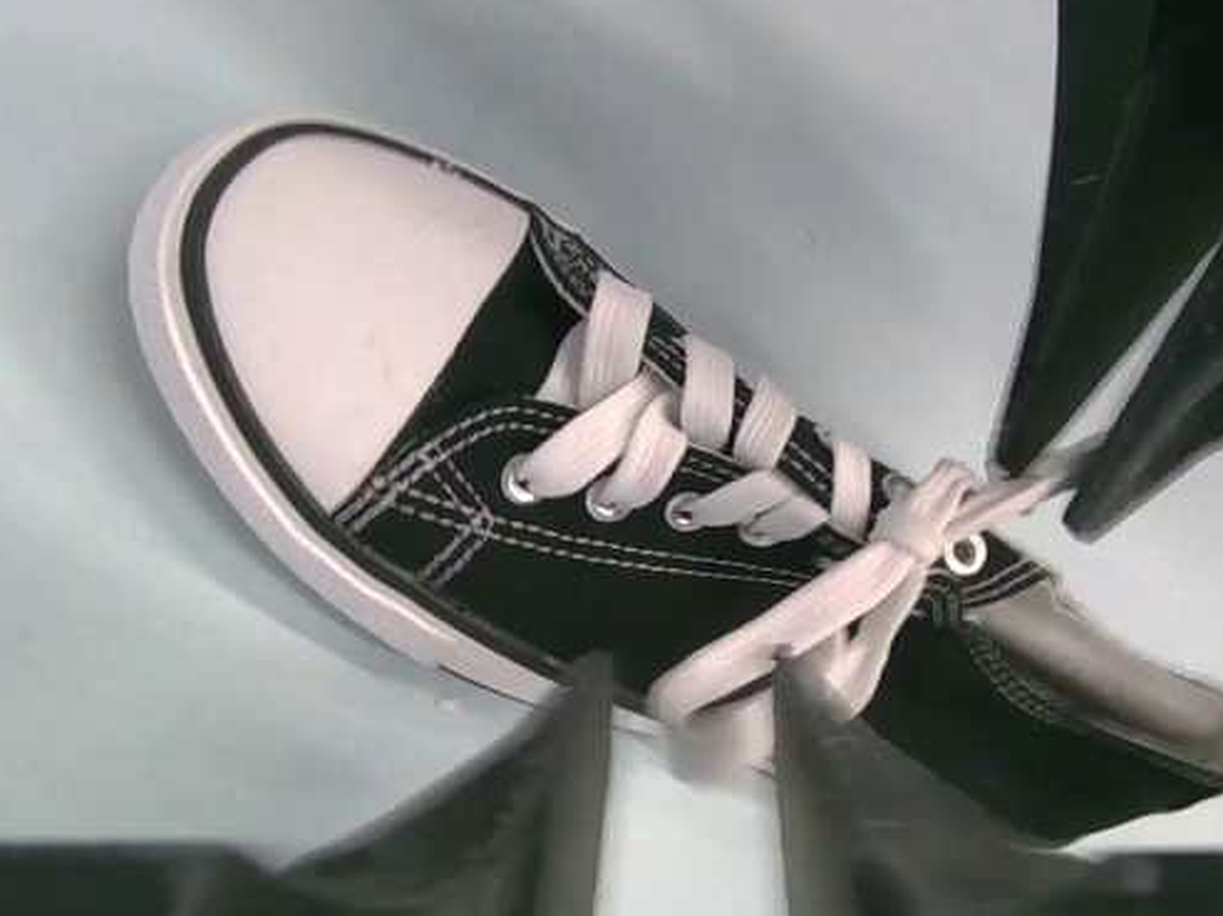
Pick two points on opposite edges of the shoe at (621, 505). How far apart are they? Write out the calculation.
Actual size ≈ 24.5 cm
Edges: (133, 255), (1197, 800)
Apparent size = √((1197 − 133)² + (800 − 255)²) = 1195 px
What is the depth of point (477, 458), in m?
0.176
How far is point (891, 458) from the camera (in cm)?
27.2
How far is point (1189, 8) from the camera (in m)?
0.141
